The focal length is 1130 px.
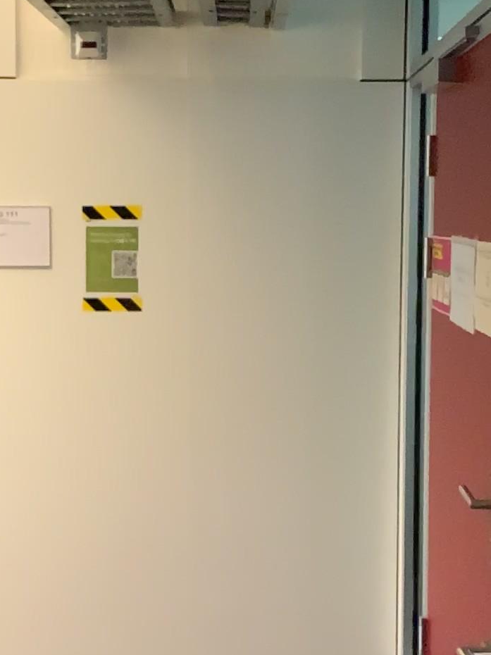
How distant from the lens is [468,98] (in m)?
2.76

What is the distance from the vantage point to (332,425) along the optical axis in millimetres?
3976

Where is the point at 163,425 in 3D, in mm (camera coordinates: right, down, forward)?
(-289, 341, 3970)

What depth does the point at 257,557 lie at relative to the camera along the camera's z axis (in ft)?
13.2

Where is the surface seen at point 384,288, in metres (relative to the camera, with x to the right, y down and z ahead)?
(0.48, -0.14, 3.93)

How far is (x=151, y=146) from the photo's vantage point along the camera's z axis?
388cm

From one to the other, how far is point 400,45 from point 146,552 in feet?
6.44

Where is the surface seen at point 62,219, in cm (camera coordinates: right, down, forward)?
(-63, -37, 390)

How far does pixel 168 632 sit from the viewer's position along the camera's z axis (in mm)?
4034

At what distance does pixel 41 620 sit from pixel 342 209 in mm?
1790

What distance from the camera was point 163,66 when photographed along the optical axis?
12.7ft

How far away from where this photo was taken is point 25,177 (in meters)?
3.89

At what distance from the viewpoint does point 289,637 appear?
405 cm

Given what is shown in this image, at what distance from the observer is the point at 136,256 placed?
391 centimetres
